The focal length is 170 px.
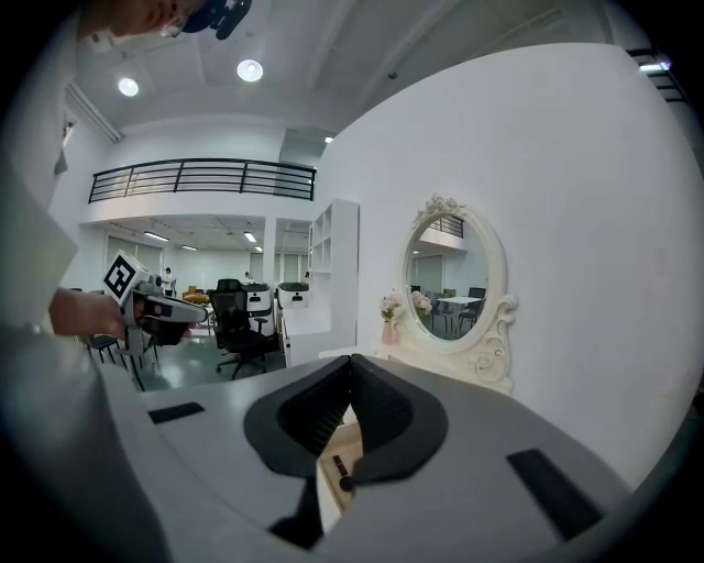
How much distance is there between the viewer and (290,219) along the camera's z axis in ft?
10.563

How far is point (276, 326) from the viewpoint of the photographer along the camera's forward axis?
8.192 feet

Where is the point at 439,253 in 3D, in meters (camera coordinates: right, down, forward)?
(0.405, -0.123, 0.745)

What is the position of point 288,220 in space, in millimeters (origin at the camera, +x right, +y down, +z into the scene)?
(-1359, -1224, 3252)

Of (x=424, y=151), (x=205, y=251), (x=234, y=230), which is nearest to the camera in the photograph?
(x=424, y=151)

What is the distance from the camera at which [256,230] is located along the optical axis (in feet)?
12.301

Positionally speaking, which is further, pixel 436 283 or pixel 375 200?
pixel 375 200

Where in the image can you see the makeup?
(343, 472)

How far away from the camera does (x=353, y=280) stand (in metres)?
1.459

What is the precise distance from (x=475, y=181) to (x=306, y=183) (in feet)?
12.053

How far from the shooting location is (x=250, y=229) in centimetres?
362.3

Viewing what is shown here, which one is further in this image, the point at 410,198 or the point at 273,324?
the point at 273,324

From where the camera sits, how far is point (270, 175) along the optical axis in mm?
3057

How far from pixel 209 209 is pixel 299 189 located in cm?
188.9

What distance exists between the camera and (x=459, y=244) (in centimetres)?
64.2

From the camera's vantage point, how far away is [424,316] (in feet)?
2.709

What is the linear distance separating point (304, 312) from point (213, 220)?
9.740ft

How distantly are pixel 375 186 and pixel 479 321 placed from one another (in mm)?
1149
